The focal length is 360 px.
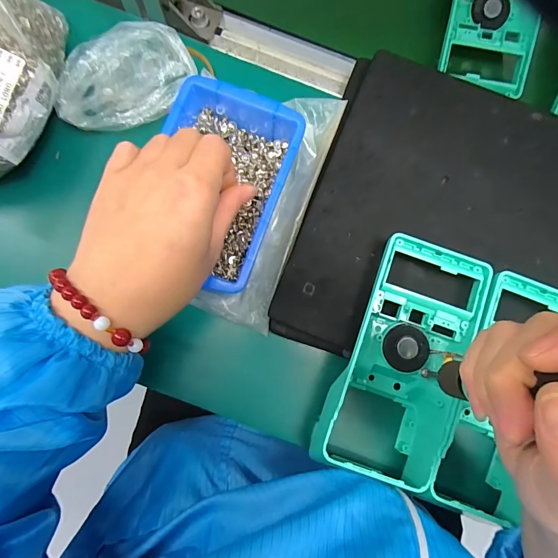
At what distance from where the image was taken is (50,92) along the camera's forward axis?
0.28 metres

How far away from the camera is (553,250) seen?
29.0 cm

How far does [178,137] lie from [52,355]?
0.493 feet

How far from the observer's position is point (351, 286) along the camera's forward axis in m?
0.28

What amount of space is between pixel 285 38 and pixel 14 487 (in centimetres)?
40.1

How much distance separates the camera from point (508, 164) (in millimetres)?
297

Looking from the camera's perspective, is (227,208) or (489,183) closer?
(227,208)

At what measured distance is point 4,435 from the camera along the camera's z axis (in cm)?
18.9

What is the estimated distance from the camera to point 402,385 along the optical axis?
0.29 meters

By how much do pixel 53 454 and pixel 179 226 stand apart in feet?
0.53

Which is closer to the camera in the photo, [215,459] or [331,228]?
[331,228]

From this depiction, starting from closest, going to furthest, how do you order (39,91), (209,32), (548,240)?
(39,91)
(548,240)
(209,32)

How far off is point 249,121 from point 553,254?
27.2cm

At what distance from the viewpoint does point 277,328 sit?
0.932 feet

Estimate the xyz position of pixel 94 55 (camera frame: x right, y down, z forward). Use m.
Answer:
(-0.147, -0.178, 0.285)

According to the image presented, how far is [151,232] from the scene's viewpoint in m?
0.19

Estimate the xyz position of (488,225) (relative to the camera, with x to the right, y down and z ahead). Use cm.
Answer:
(17.1, -4.4, 29.1)

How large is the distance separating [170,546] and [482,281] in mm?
308

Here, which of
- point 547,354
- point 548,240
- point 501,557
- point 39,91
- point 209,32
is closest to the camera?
point 547,354

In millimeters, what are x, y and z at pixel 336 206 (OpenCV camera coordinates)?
(46, -58, 286)

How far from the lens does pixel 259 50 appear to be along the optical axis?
33.2 cm

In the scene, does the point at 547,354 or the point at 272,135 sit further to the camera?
the point at 272,135

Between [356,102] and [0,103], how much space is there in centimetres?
26.6
